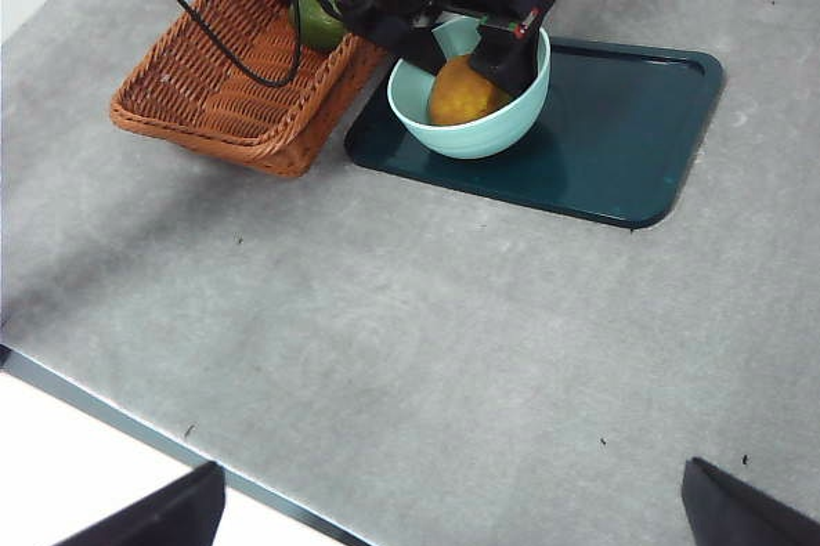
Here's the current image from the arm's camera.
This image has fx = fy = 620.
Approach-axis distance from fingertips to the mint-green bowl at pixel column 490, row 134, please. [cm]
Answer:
Around 33.6 centimetres
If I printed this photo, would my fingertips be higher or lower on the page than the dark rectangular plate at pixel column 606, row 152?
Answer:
Lower
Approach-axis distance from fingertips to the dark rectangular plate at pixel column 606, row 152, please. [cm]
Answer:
Around 36.3 centimetres
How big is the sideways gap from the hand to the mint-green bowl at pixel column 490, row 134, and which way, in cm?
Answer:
Right by 2.4 centimetres
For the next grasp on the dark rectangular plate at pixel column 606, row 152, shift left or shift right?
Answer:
Right
